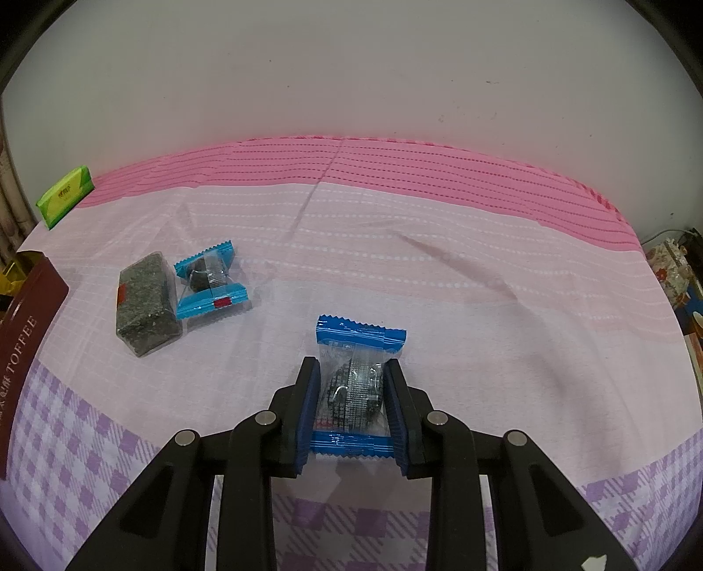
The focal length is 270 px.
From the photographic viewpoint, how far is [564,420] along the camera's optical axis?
0.339 ft

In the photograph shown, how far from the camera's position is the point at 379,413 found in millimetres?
104

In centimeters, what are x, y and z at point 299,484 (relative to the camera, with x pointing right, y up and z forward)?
(-2.2, -8.2, 9.9)

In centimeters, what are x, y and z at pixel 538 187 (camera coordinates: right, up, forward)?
(22.8, 13.5, 25.2)

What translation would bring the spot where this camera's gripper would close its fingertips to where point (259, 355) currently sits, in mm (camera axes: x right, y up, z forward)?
(-49, 7, 6)

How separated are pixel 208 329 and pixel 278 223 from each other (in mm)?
100

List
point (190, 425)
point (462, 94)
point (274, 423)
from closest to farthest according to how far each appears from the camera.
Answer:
1. point (274, 423)
2. point (190, 425)
3. point (462, 94)

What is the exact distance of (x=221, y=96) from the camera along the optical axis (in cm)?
26.6

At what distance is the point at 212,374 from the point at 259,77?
1.137 ft

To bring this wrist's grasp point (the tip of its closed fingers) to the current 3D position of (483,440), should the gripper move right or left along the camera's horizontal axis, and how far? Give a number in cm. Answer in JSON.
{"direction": "right", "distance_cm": 4.0}

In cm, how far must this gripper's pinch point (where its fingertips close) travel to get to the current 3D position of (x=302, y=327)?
3.8

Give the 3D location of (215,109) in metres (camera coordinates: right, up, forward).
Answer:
(-0.190, 0.267, 0.280)

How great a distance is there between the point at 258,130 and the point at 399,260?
28.6cm

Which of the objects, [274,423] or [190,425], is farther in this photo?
[190,425]

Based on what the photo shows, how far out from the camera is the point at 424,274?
0.561 ft

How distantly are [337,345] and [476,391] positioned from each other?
0.074m

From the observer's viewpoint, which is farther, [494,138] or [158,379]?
[494,138]

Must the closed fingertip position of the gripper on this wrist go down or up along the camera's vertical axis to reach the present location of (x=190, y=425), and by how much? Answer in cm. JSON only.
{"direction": "down", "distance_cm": 2.5}

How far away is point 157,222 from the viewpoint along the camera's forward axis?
8.41 inches

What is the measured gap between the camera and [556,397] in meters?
0.113

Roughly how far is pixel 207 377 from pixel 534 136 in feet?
1.356

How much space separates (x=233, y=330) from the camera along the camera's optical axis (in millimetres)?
144

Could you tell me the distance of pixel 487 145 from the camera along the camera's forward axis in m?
0.270

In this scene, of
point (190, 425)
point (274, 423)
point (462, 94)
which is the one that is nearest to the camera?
point (274, 423)

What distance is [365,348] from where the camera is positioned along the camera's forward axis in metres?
0.119

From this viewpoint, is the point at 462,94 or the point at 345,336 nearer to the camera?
the point at 345,336

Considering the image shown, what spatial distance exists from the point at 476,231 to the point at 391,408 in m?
0.172
